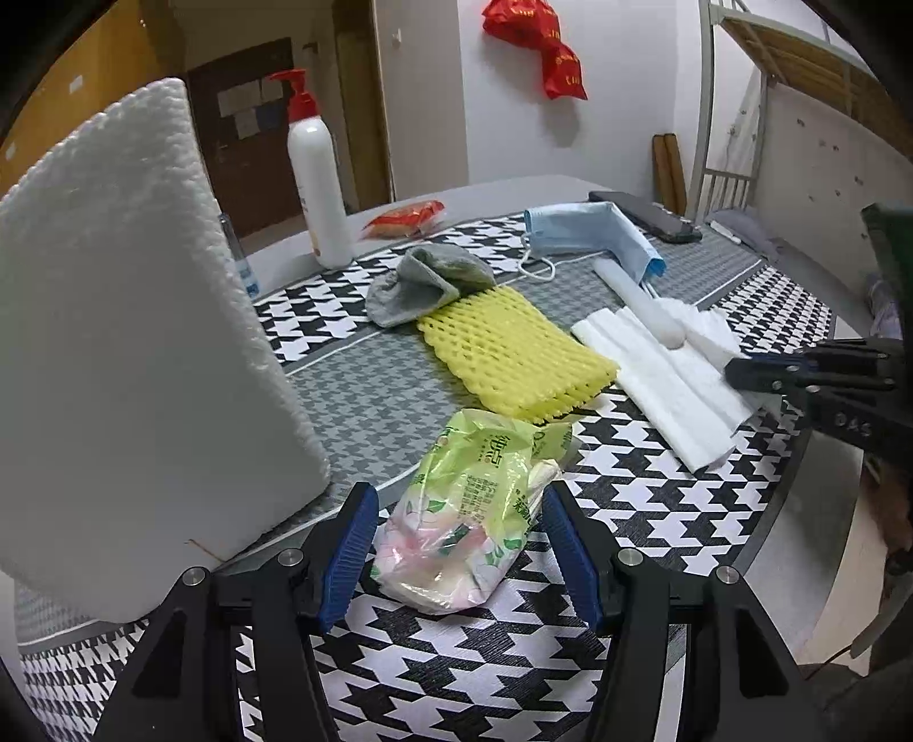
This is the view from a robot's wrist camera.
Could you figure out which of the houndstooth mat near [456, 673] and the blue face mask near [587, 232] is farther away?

blue face mask

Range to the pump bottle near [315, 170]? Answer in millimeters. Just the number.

223

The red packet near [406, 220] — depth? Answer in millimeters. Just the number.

320

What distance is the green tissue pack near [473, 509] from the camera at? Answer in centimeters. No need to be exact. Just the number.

10

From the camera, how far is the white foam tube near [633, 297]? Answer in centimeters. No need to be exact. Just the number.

22

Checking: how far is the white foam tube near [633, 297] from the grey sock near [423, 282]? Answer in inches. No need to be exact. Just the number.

6

